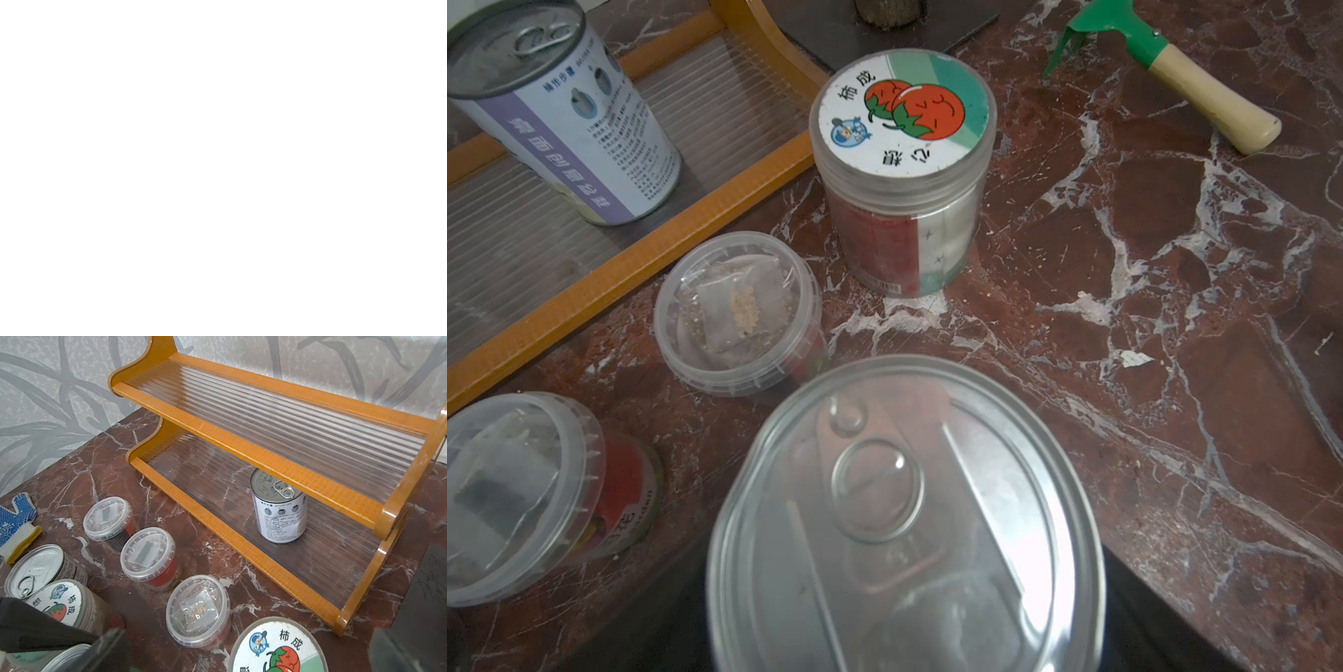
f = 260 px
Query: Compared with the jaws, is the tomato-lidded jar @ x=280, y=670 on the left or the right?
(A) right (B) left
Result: A
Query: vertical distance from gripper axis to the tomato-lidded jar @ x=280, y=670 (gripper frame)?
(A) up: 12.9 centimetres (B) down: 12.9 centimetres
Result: B
